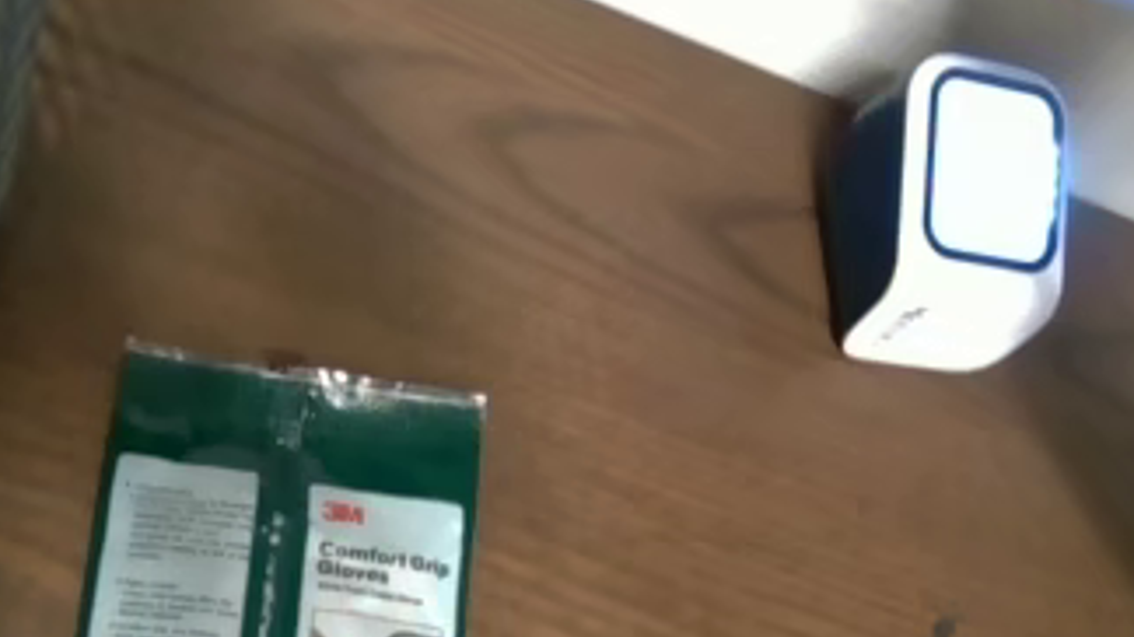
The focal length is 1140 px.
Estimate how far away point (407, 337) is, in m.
0.47
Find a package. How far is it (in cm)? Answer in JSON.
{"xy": [288, 488], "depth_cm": 42.3}
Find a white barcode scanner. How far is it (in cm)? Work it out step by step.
Pixel: (950, 176)
Opposite edges: (943, 57), (943, 369)
Apparent size = 369 - 57 = 312 px
Actual size ≈ 14.1 cm
Distance = focal length · actual size / apparent size = 1140 · 14.1 / 312 = 51.5 cm
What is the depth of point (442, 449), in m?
0.45
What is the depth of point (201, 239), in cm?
45.8
